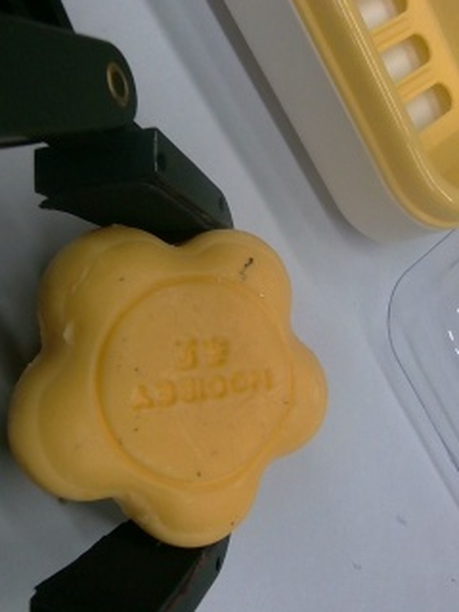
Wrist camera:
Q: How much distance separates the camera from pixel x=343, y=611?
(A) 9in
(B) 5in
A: B
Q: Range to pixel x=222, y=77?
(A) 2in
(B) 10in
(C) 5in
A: C
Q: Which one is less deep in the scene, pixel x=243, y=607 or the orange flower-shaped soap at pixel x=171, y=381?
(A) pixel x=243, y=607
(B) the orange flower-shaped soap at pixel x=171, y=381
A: B
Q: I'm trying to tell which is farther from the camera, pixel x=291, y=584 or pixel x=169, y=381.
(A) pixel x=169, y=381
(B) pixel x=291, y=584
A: B
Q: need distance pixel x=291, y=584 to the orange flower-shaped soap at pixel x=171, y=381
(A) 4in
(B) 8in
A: A
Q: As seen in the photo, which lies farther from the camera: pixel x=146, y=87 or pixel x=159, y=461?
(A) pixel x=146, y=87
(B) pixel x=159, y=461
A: A
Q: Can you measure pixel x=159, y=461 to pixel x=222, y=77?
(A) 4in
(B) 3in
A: A
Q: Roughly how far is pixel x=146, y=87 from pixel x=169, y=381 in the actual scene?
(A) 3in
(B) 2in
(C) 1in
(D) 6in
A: A
